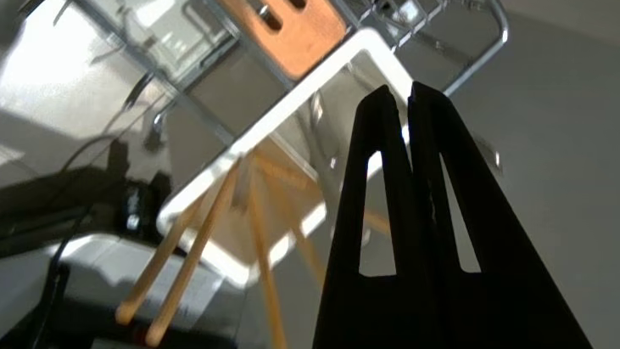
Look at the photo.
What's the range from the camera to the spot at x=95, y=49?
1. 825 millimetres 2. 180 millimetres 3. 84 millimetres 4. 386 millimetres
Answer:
1
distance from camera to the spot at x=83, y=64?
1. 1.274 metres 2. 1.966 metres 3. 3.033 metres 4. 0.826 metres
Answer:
4
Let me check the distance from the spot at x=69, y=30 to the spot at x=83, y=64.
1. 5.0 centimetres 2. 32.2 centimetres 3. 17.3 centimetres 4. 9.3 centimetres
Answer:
1
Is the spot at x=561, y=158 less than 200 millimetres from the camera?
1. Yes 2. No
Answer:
2
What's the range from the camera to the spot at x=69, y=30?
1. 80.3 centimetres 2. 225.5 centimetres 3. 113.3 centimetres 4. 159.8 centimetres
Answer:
1
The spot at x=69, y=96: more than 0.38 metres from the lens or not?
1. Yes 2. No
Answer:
1
